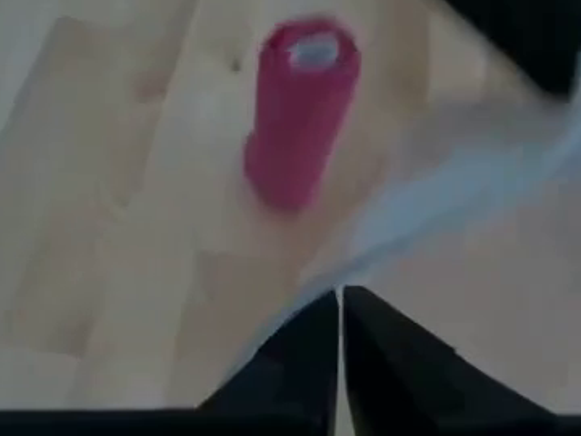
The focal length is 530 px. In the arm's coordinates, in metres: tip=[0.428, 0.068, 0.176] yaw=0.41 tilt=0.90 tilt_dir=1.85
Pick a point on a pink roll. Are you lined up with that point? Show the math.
Pink roll: pixel (310, 54)
Spot straight below the gripper: (254, 426)
Error right in the picture ≈ 0.008 m
Error up in the picture ≈ 0.133 m
Picture right, in the arm's axes = (cos(yaw), sin(yaw)) = (cos(0.41), sin(0.41)) = (0.917, 0.399)
Picture up, in the arm's axes = (-sin(yaw), cos(yaw)) = (-0.399, 0.917)
Move = error right × picture right + error up × picture up = 0.008 × (0.917, 0.399) + 0.133 × (-0.399, 0.917) = (-0.046, 0.125) m
New position = tip + move = (0.428, 0.068) + (-0.046, 0.125) = (0.382, 0.193) m
Distance to move = √((-0.046)² + 0.125²) = 0.133 m
Lined up (within 0.02 m)? 0.133 ≥ 0.02, so no
